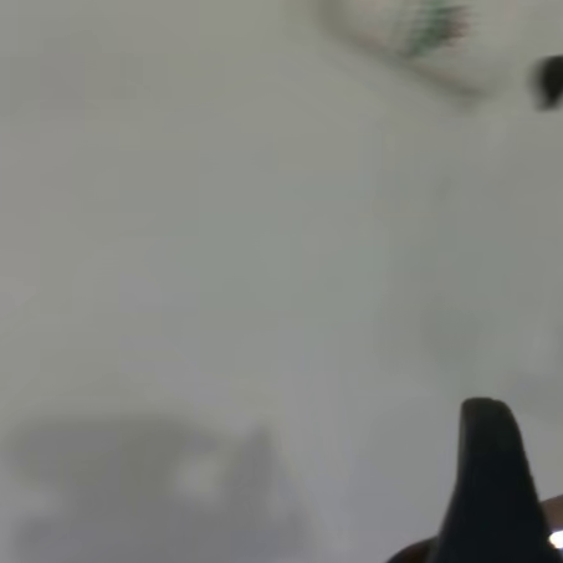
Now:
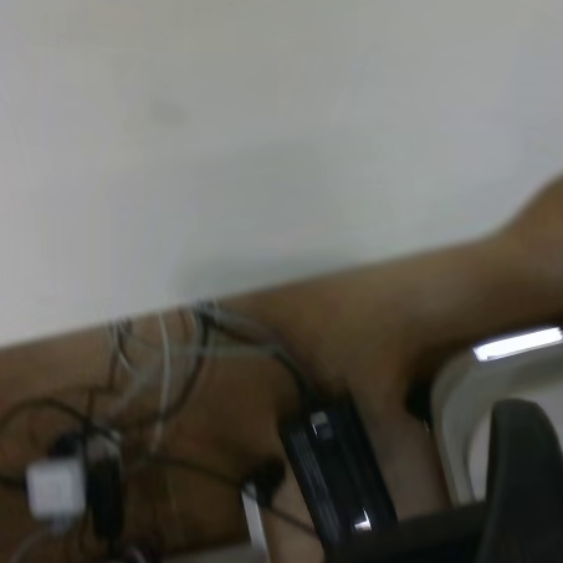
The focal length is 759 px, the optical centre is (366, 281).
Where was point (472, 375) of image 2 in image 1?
out of view
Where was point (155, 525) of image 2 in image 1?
out of view
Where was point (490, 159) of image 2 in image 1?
[348, 538]
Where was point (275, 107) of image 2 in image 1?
[152, 505]
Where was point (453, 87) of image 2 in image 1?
[314, 475]
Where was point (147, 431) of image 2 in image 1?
out of view
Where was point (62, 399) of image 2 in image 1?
out of view
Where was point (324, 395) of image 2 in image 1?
out of view
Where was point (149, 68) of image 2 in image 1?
[33, 478]
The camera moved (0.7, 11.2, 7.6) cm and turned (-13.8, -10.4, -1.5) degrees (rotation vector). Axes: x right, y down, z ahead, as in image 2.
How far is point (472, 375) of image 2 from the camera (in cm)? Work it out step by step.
Same point in image 1: out of view, so can't triangulate
Estimated depth ≈ 96.7 cm
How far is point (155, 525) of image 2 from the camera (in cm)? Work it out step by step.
Same point in image 1: out of view, so can't triangulate
Estimated depth ≈ 137.6 cm
